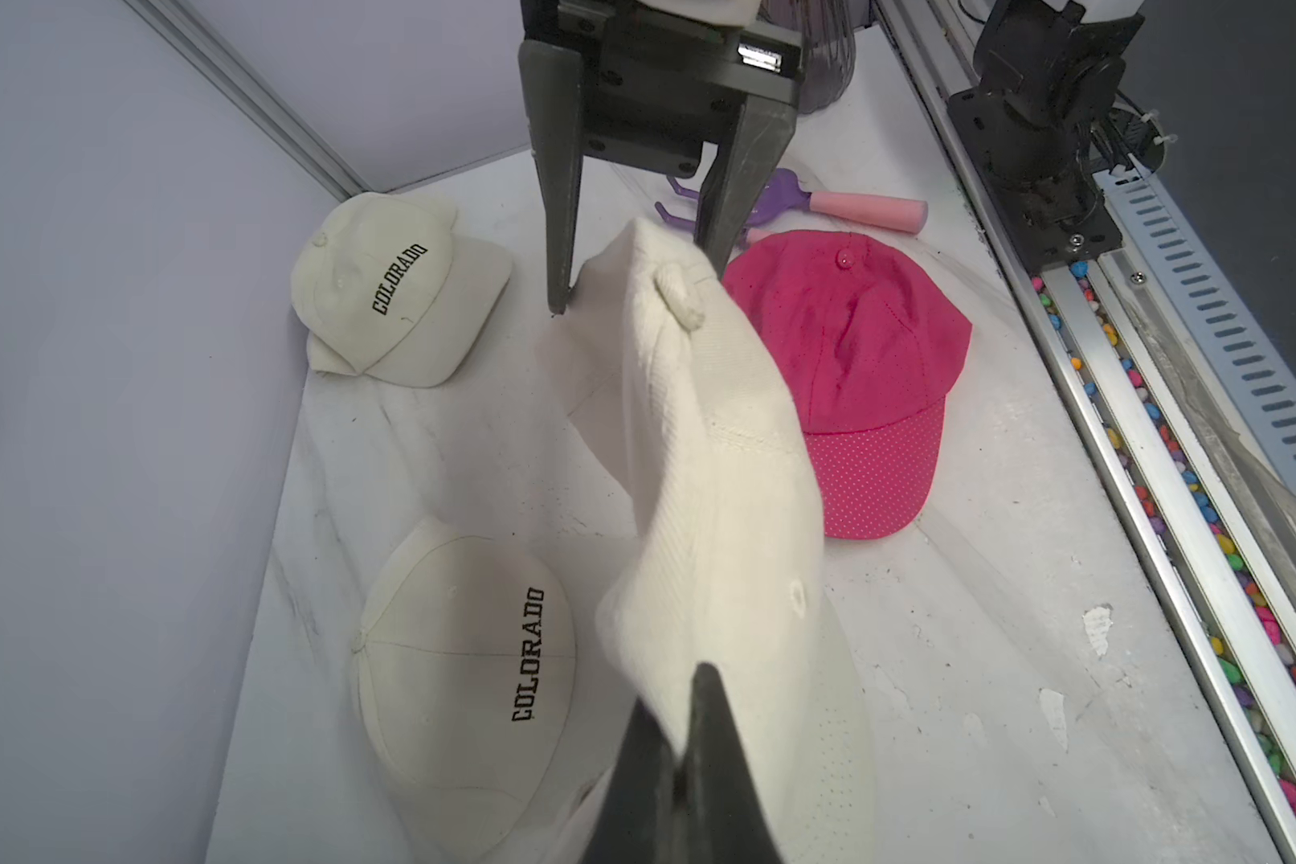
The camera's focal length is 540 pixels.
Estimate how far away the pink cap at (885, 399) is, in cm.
39.7
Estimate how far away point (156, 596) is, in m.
0.45
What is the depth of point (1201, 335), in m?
0.39
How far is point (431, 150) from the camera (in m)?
0.74
